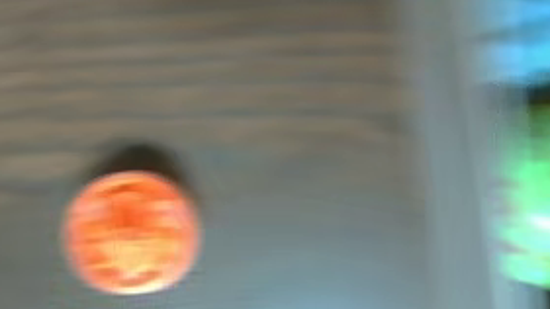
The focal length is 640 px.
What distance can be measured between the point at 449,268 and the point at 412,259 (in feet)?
0.067

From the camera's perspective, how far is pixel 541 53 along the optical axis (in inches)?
8.76

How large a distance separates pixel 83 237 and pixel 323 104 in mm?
119

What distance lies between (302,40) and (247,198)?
0.073 metres

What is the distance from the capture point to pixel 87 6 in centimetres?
28.1

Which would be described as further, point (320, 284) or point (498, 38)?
point (320, 284)

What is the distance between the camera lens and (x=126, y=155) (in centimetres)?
28.2

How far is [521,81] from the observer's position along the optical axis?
0.230 metres

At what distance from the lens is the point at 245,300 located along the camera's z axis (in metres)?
0.284

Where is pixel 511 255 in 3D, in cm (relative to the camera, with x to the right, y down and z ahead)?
(6.4, 2.8, 18.7)

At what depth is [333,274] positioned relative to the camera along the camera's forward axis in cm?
28.6

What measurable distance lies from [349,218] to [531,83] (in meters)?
0.093

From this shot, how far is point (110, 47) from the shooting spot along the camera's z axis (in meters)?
0.282

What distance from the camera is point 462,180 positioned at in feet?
0.768

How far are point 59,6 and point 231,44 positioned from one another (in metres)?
0.081

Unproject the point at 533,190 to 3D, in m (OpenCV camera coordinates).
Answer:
(0.085, 0.012, 0.228)

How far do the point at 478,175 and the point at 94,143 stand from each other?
0.530ft

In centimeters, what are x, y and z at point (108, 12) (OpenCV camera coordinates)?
(-7.6, -6.4, 28.2)

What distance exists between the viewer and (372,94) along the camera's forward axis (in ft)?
0.935
